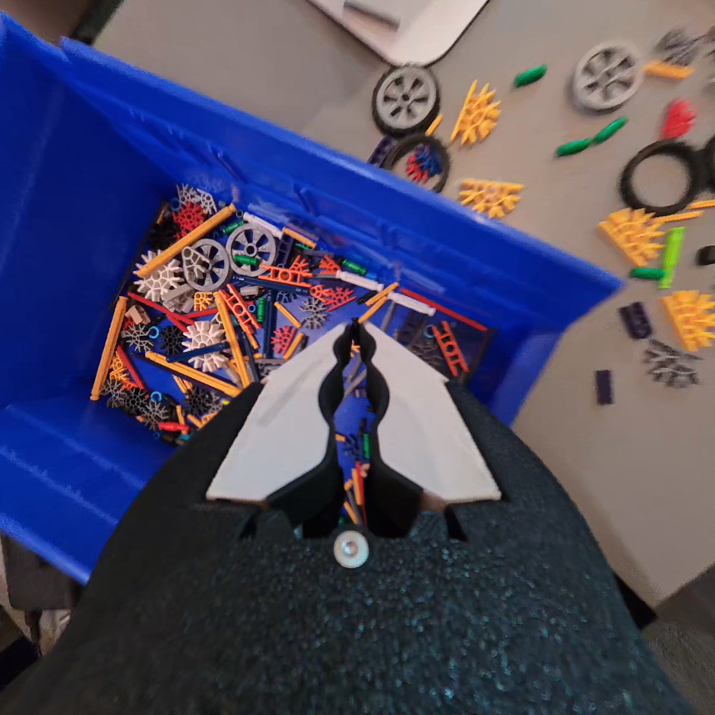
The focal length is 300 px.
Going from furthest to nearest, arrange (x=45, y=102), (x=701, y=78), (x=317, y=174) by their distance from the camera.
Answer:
(x=701, y=78), (x=45, y=102), (x=317, y=174)

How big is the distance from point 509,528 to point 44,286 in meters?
0.268

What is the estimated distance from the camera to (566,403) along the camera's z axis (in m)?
0.202

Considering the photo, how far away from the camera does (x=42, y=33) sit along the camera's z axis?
24.0 cm

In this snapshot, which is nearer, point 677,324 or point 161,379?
point 677,324

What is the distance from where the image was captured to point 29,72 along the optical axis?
14.1 cm

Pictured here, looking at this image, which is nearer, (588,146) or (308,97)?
(588,146)

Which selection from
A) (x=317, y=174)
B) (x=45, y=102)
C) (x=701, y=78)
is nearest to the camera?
(x=317, y=174)

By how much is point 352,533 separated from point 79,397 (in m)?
0.278

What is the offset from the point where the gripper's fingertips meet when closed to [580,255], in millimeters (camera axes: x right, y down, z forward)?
(146, -52, 45)

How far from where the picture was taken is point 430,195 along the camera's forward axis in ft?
0.358

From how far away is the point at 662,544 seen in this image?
19.7 cm

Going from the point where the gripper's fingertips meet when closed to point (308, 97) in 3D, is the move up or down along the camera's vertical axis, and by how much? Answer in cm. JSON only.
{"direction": "up", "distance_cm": 17.1}

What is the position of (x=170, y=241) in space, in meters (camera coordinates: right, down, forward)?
(-0.140, -0.087, 0.225)

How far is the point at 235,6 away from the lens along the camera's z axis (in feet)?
0.719

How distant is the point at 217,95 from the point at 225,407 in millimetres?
260

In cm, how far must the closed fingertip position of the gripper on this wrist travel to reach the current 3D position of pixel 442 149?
14.0

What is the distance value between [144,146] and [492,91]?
229 millimetres

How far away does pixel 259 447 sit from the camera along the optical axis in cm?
7.4

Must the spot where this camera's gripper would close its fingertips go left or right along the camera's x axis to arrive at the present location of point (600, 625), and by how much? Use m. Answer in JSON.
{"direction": "right", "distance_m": 0.037}

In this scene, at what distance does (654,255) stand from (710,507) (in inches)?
6.51

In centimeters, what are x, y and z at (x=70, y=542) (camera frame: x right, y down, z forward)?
(-13.7, 8.9, 14.4)

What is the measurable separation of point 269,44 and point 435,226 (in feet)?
0.724

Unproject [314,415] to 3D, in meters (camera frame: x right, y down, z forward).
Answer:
(-0.012, 0.016, 0.083)

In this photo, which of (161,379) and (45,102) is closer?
(45,102)

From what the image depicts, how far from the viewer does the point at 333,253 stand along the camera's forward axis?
0.210 m

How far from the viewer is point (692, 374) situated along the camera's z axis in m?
0.187
